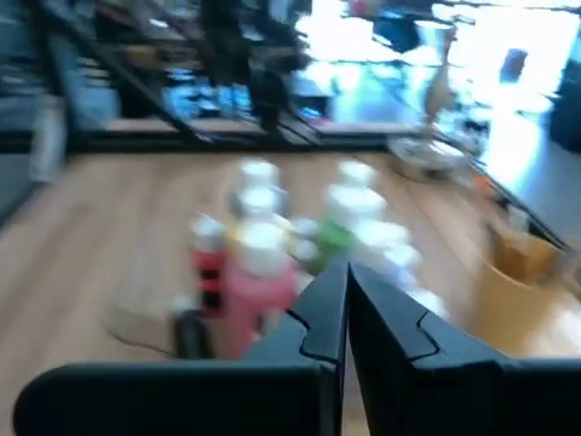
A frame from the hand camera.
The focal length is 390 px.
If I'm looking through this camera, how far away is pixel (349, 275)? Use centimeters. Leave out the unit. 9.5
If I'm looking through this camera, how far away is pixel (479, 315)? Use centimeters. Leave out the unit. 35.4
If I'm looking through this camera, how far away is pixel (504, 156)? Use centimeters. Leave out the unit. 281.2
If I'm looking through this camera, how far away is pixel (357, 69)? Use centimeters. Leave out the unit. 431.7
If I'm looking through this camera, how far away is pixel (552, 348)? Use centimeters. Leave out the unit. 37.7
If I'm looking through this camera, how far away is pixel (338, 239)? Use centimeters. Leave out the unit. 29.3
